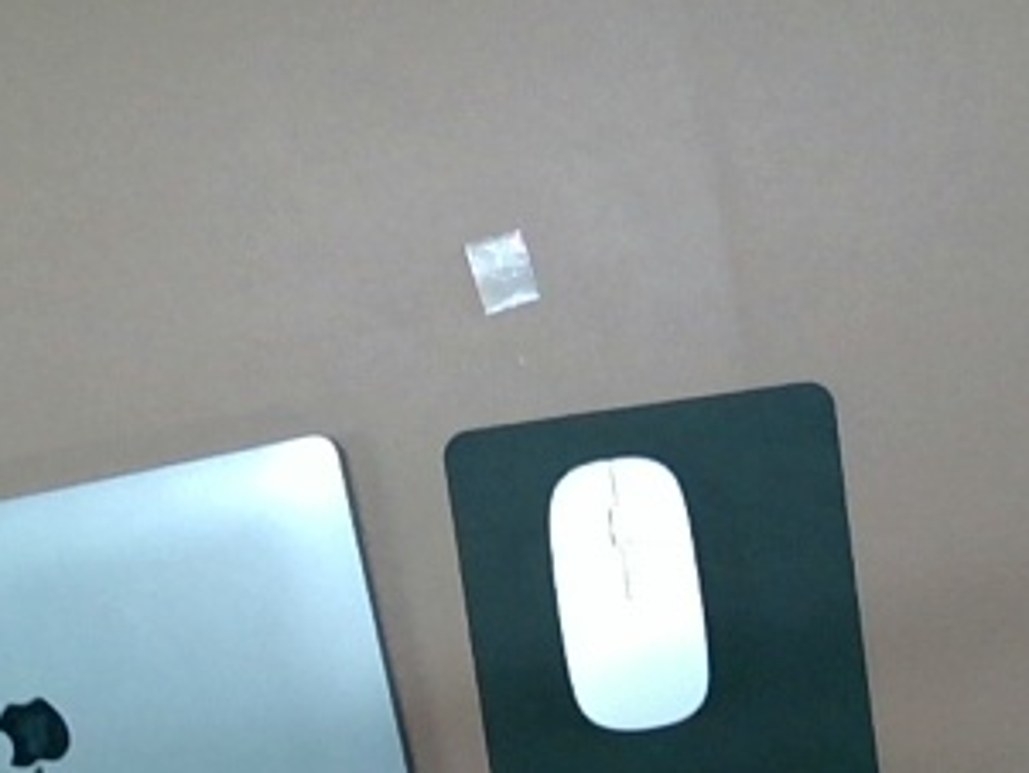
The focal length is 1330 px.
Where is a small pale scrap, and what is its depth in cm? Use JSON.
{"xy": [500, 265], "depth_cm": 55.0}
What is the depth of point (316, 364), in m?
0.557
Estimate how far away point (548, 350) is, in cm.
55.2
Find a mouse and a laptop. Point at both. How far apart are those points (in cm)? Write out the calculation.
Mouse: pixel (623, 538), depth: about 54.7 cm
Laptop: pixel (52, 737), depth: about 56.6 cm
Difference in the image plane: about 25.7 cm
Depth difference = 56.6 - 54.7 = 1.9 cm
Distance = sqrt(difference in the image plane^2 + depth difference^2) = sqrt(25.7^2 + 1.9^2) = 25.8 cm
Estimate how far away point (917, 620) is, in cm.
55.5
